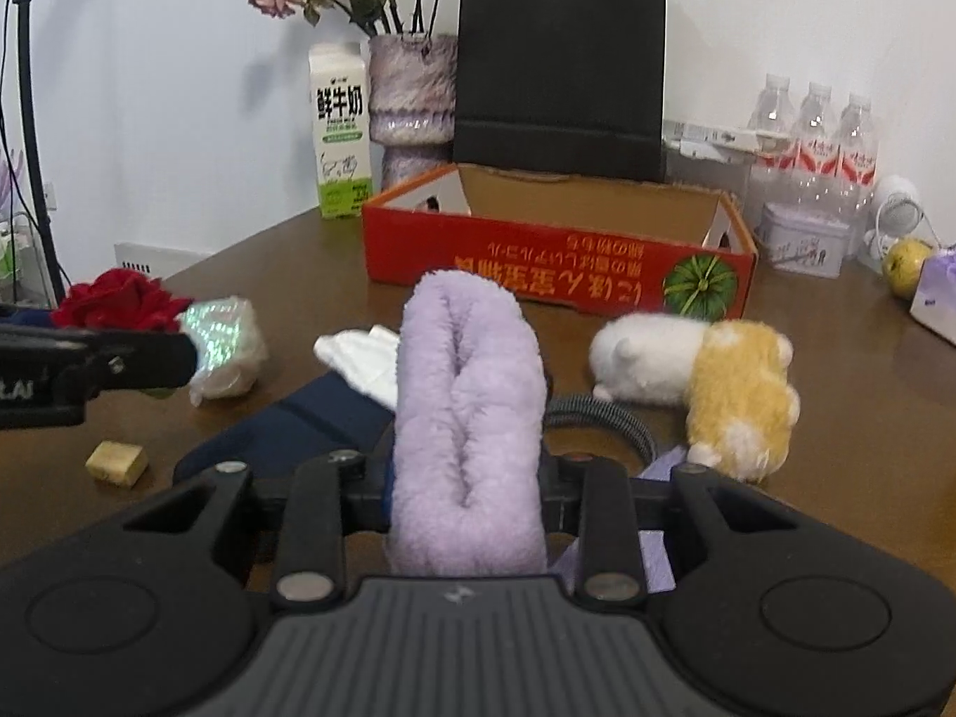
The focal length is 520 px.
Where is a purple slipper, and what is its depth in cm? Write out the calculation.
Location: (467, 429)
Edges: (394, 424), (542, 423)
Apparent span = √((542 − 394)² + (424 − 423)²) = 148 px
Actual span ≈ 3.1 cm
Depth = focal length × actual span / apparent span = 520 × 3.1 / 148 = 10.9 cm
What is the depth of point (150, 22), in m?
0.833
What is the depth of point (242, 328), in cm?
28.2
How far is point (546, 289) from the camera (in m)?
0.408
